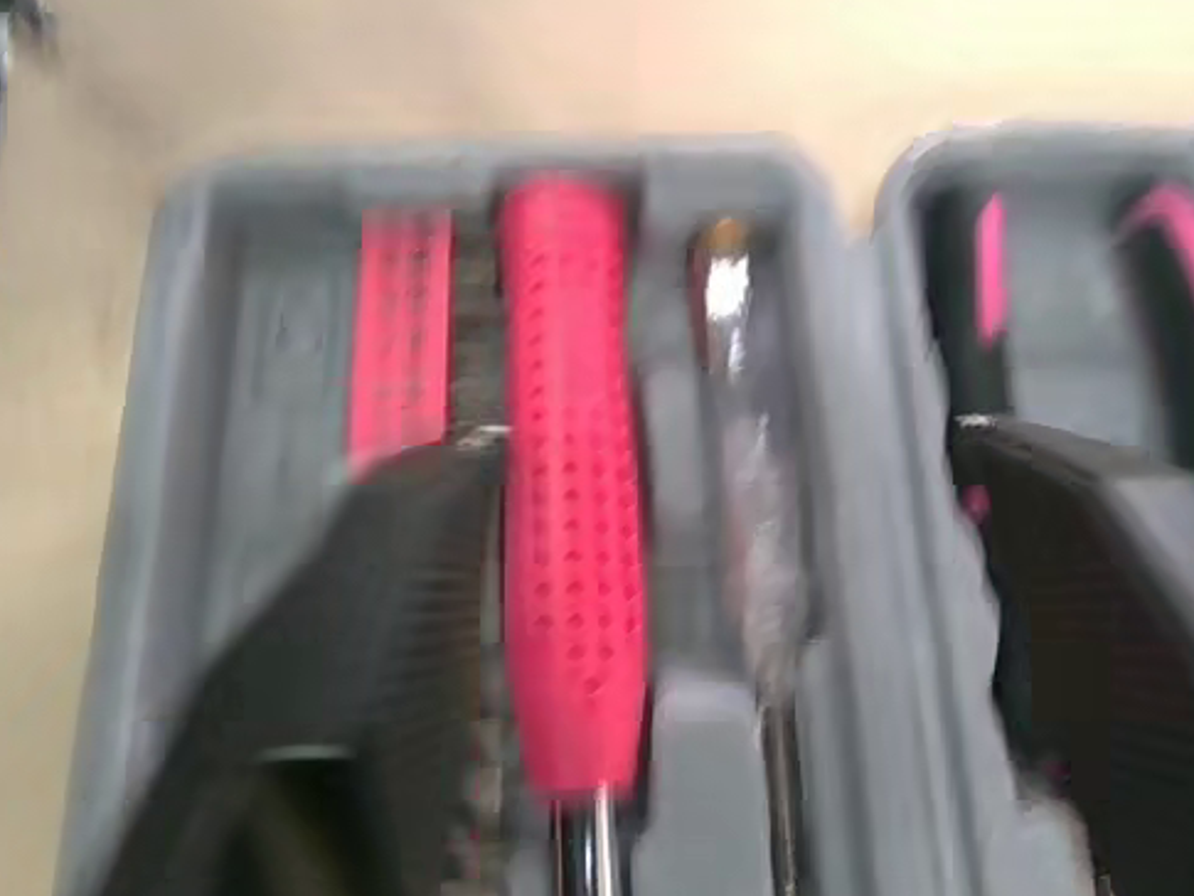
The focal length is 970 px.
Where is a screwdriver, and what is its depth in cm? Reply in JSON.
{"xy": [574, 525], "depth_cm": 15.1}
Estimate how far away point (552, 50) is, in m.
0.203
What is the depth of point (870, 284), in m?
0.166
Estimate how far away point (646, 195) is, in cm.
17.2
